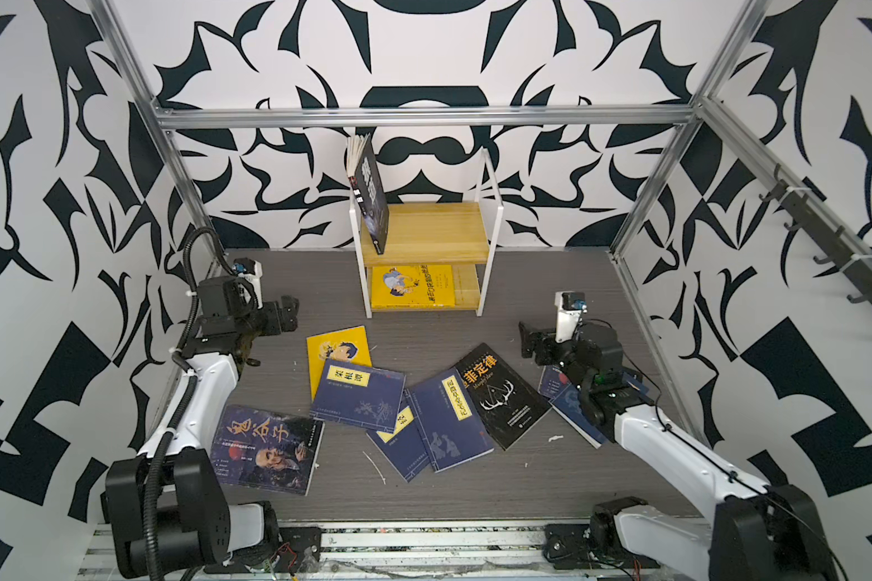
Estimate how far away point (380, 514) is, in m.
0.797
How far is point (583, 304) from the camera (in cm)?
71.9
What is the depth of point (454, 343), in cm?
104.7
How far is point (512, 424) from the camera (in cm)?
88.9
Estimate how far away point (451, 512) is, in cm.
79.8
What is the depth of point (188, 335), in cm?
64.6
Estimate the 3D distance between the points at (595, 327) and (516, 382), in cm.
32.2
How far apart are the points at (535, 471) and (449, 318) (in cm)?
40.3
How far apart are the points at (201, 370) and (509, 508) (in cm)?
61.3
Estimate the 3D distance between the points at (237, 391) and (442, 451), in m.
0.448
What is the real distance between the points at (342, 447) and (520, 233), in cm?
77.9
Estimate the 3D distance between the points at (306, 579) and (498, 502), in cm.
37.0
